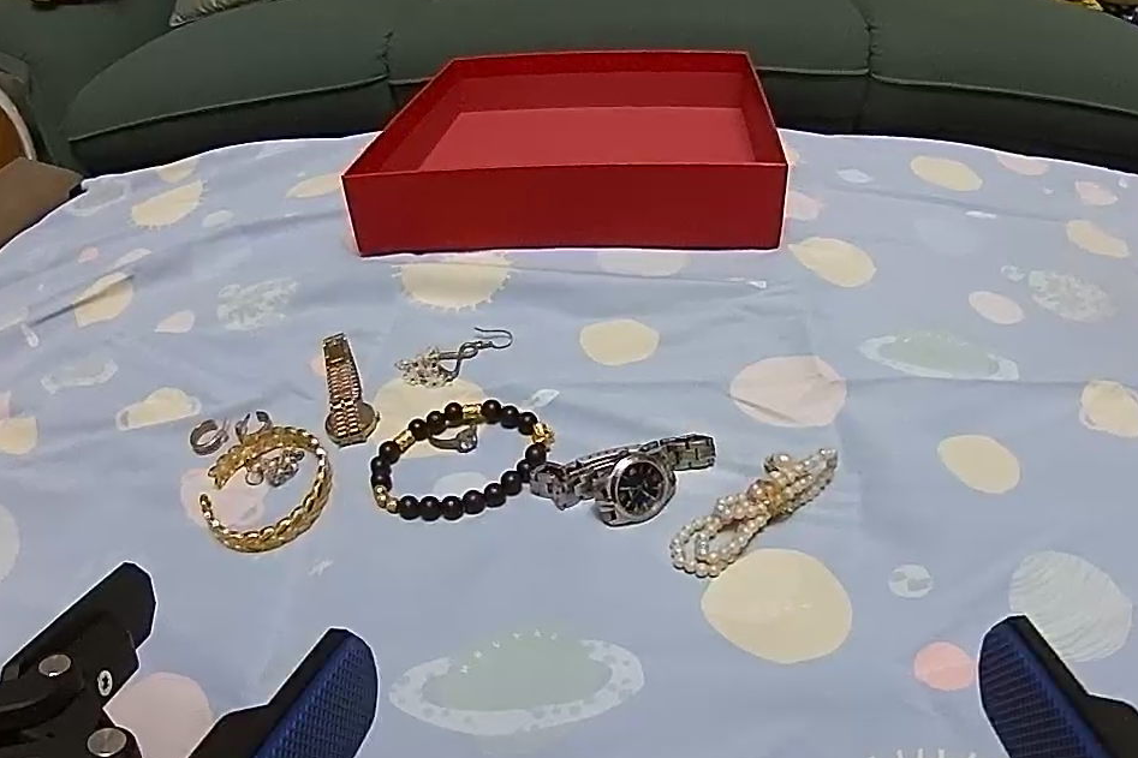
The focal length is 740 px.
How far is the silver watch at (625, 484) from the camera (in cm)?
26.9
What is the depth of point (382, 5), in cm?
102.5
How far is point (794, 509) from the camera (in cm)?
25.5
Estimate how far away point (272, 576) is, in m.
0.230
